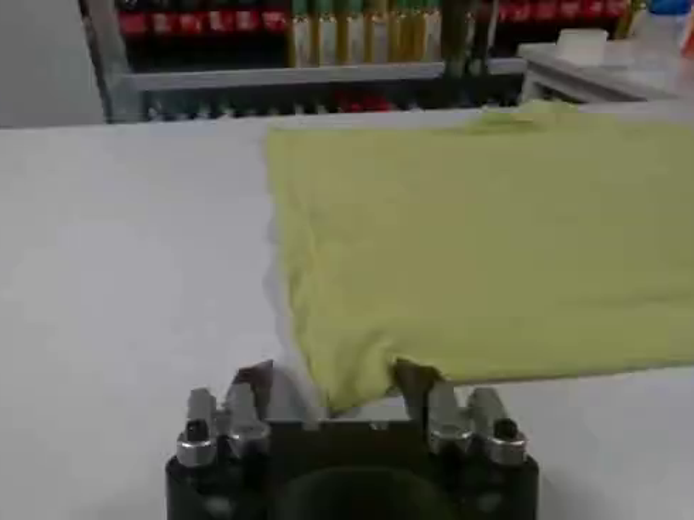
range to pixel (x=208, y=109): 129 centimeters.
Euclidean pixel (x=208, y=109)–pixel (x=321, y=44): 36 centimeters.
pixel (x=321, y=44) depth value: 126 centimeters.
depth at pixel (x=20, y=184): 40 centimeters.
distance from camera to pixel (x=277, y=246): 32 centimeters.
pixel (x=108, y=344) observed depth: 24 centimeters.
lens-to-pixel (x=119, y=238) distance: 33 centimeters.
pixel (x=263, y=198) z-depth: 38 centimeters.
